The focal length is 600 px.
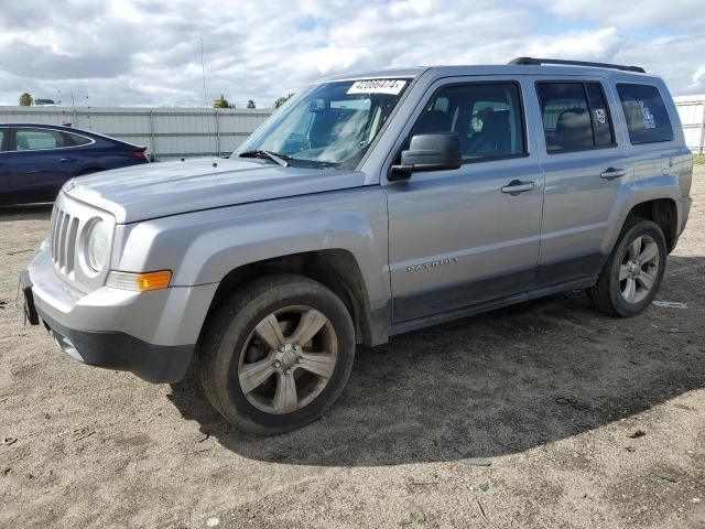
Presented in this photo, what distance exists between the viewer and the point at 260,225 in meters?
2.94

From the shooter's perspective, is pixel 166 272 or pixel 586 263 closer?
pixel 166 272

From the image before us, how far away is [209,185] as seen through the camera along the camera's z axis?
9.96 feet

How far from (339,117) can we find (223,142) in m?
18.9

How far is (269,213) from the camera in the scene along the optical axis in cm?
298

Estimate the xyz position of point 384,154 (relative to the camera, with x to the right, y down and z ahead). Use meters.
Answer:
(0.18, -0.62, 3.42)

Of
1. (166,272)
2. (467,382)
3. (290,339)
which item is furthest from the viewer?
(467,382)

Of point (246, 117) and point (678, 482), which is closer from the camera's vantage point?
point (678, 482)

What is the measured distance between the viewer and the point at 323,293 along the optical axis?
10.5ft

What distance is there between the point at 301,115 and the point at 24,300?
6.83 ft

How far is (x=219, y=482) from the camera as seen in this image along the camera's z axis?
111 inches

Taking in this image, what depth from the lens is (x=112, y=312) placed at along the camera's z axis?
8.85ft

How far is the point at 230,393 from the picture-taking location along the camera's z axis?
301cm

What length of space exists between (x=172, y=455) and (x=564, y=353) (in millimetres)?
2798

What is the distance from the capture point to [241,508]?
2.63 m

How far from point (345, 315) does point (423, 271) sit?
600mm

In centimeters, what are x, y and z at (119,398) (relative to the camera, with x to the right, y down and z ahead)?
(-141, 81, 364)

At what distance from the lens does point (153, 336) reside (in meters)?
2.77

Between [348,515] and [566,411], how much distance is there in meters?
1.56

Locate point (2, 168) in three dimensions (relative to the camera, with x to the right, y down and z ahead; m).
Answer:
(-5.85, -1.61, 10.04)

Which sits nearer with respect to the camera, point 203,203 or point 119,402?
point 203,203

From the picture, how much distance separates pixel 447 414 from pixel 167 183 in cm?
201

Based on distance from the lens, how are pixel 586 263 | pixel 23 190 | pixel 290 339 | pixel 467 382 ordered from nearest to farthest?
pixel 290 339, pixel 467 382, pixel 586 263, pixel 23 190
